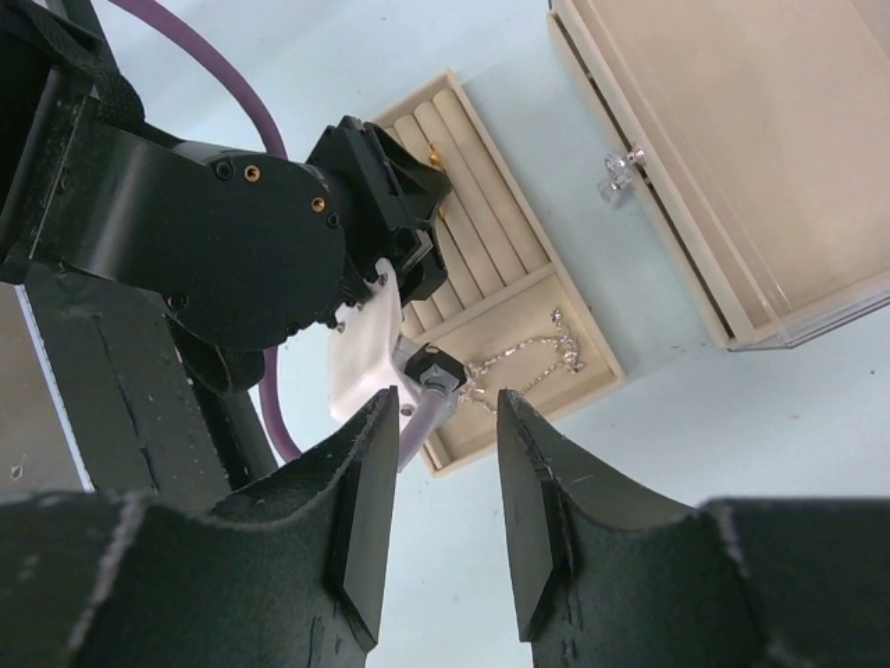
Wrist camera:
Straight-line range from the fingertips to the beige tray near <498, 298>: 203mm.
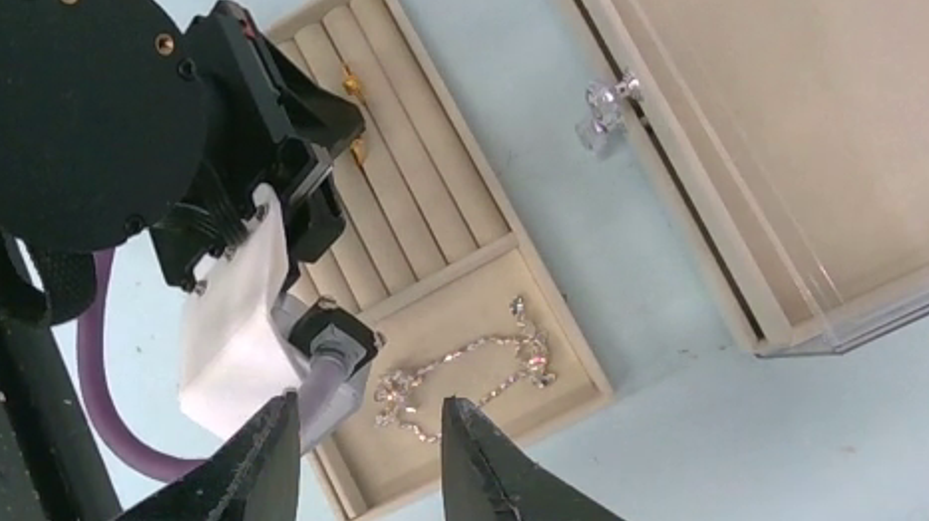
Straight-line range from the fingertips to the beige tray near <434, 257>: 213mm.
